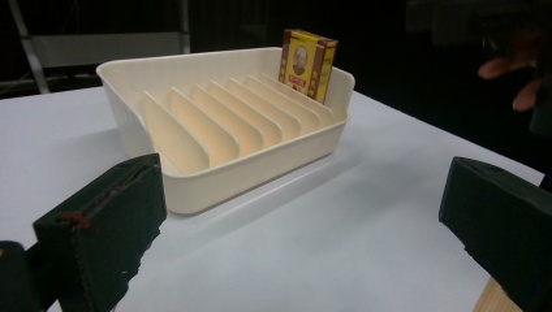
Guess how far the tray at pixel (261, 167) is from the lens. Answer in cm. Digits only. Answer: 25.7
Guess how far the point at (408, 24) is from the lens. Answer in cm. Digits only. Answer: 24.3
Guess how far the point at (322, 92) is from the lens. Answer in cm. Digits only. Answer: 32.9
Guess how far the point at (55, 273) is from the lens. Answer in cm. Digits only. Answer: 5.3
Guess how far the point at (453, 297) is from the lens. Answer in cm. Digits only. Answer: 21.0
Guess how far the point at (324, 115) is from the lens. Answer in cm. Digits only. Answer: 31.7
